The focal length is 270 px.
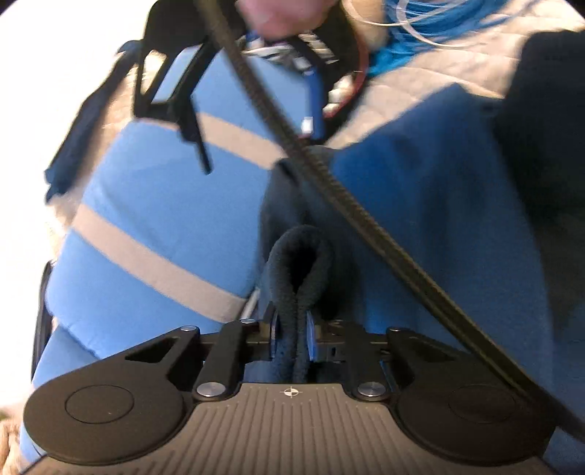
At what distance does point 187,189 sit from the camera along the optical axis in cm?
35.5

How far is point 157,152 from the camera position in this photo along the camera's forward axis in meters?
0.357

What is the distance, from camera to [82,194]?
432 millimetres

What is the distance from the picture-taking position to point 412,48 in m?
0.268

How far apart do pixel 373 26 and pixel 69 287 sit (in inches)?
24.87

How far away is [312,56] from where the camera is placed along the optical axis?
145 millimetres

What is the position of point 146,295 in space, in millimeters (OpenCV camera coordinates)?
(-202, 70, 338)

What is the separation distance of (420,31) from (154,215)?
17.60 inches

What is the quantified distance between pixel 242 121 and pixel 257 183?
0.339ft

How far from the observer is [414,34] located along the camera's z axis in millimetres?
249

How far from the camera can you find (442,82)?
0.199m

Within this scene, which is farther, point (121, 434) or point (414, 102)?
point (414, 102)

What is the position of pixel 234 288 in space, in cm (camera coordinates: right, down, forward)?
(-7.7, 5.8, 36.3)

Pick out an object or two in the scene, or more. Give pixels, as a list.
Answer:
- navy garment (420, 227)

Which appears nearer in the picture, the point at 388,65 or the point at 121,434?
the point at 121,434

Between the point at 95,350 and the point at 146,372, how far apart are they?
1.354 ft

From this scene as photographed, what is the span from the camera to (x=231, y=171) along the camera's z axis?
36.5 centimetres

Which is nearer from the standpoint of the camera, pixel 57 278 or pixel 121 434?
pixel 121 434
